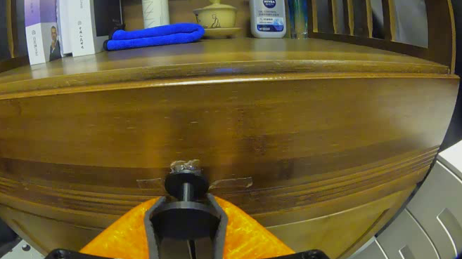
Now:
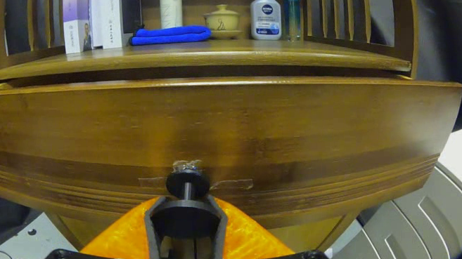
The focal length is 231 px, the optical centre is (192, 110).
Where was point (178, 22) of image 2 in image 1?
[164, 20]
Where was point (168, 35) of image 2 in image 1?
[152, 36]
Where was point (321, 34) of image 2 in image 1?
[329, 30]
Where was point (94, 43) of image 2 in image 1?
[63, 50]
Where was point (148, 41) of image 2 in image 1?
[128, 45]
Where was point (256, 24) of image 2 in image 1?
[256, 19]
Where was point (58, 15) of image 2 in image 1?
[21, 19]
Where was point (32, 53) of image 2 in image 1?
out of view
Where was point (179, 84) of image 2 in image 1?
moved
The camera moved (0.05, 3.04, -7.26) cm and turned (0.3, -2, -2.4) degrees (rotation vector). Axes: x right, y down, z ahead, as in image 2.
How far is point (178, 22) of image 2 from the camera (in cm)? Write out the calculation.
Match in image 1: (164, 20)
Lens distortion: too large to triangulate
Depth by eye ≈ 41.5 cm
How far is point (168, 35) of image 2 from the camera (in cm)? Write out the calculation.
Match in image 1: (152, 36)
Lens distortion: too large to triangulate
Depth by eye ≈ 36.9 cm
